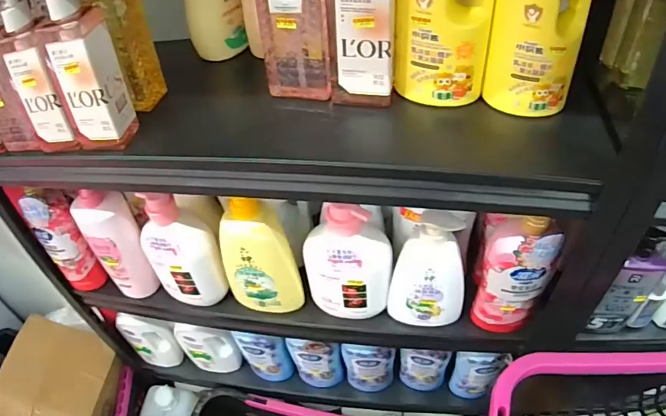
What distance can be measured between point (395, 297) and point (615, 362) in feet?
1.085

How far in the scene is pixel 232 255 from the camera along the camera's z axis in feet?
2.130

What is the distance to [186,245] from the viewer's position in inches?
25.98

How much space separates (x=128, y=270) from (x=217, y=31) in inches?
15.85

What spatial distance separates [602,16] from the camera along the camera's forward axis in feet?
1.780

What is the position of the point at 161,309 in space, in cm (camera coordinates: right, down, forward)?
(-33.1, 18.9, 84.6)

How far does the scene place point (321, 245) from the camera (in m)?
0.614

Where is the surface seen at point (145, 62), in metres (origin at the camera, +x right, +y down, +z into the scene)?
(-0.235, -0.178, 0.531)

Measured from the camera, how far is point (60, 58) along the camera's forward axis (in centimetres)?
42.3

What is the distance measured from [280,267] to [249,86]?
0.848 feet

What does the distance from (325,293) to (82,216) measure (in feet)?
1.267

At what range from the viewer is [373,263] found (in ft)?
2.063

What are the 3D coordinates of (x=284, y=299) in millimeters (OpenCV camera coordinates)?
(-76, 139, 710)

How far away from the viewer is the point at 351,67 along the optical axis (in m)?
0.496

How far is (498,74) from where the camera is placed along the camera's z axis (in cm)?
48.4

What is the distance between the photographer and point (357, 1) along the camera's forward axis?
0.435m
